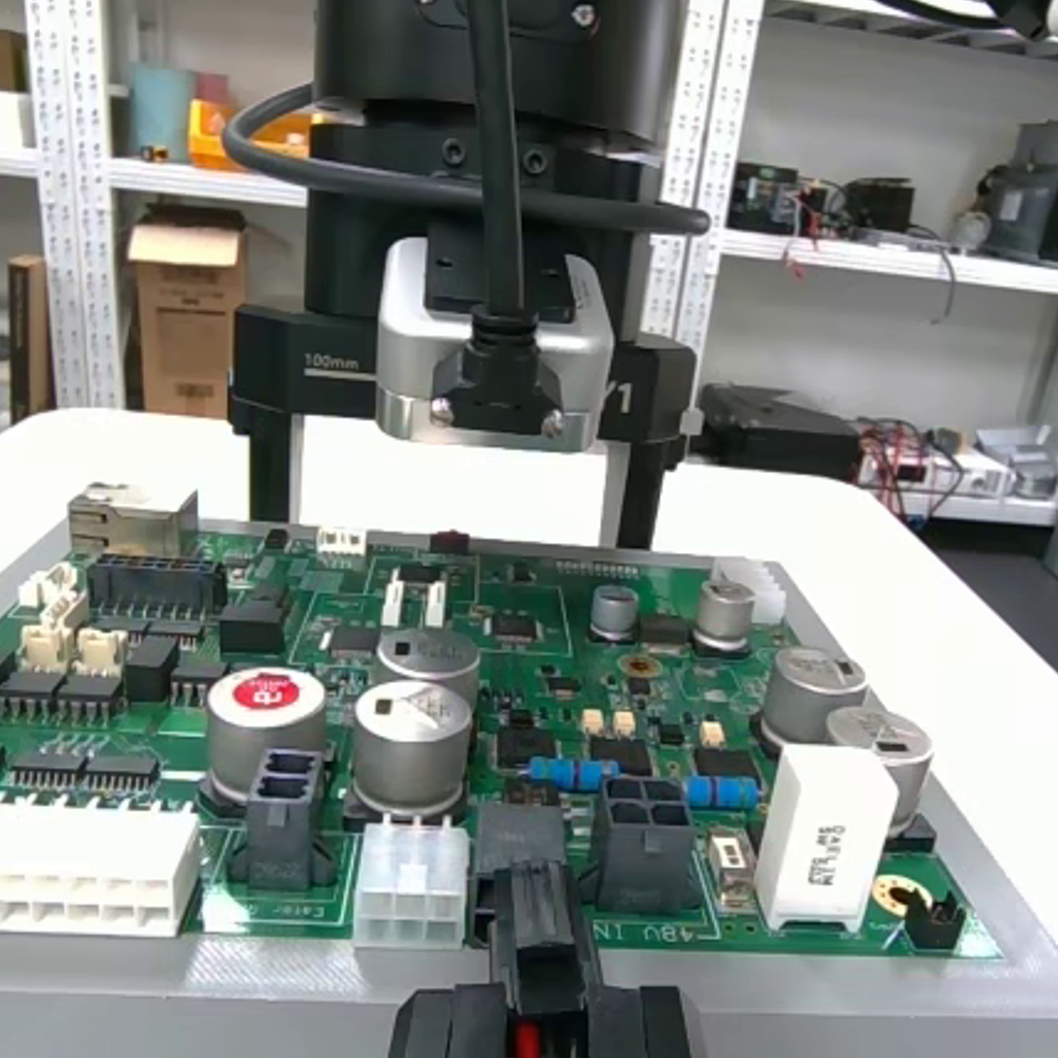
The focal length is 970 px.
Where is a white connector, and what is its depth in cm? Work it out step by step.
Location: (35, 866)
Edges: (90, 932), (95, 803)
Size in the image = sqrt((95 - 90)^2 + (932 - 803)^2) = 129 px
Real size: about 1.7 cm
Distance = focal length * real size / size in the image = 970 * 1.7 / 129 = 12.8 cm
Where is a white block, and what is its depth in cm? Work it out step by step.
Location: (826, 839)
Edges: (808, 920), (844, 751)
Size in the image = sqrt((844 - 808)^2 + (920 - 751)^2) = 173 px
Real size: about 2.6 cm
Distance = focal length * real size / size in the image = 970 * 2.6 / 173 = 14.6 cm
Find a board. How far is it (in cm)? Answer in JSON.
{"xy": [320, 596], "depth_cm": 22.5}
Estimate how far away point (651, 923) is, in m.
0.14
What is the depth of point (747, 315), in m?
2.65
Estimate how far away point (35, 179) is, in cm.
222.9
